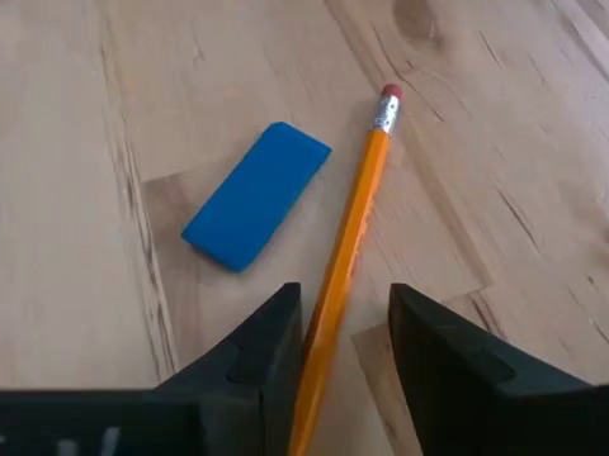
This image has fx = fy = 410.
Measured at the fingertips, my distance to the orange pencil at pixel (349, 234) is 1.7 centimeters.
